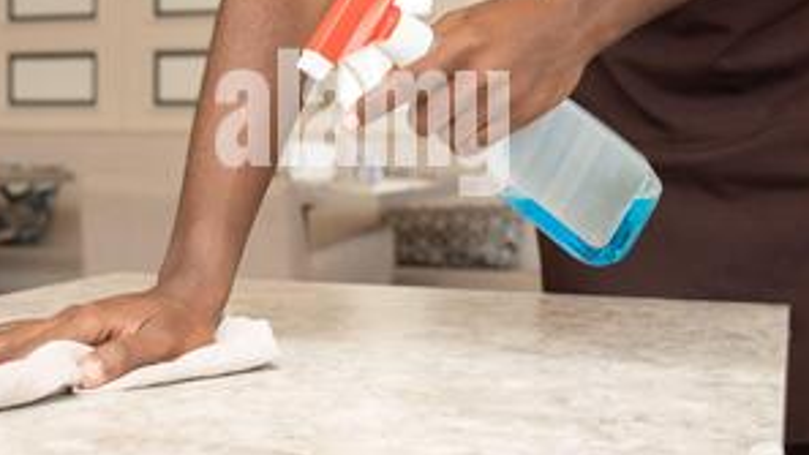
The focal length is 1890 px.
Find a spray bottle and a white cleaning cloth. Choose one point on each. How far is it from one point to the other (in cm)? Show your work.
Spray bottle: pixel (524, 162), depth ≈ 125.3 cm
White cleaning cloth: pixel (53, 371), depth ≈ 111.4 cm
Offset across the image ≈ 31.4 cm
Depth offset = 125.3 - 111.4 = 13.9 cm
Total distance = √(offset across the image² + depth offset²) = √(31.4² + 13.9²) = 34.3 cm
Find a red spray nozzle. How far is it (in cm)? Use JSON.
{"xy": [355, 20], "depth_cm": 109.6}
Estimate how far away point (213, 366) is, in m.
1.188
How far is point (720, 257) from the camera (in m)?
1.647
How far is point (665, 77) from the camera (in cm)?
168.1
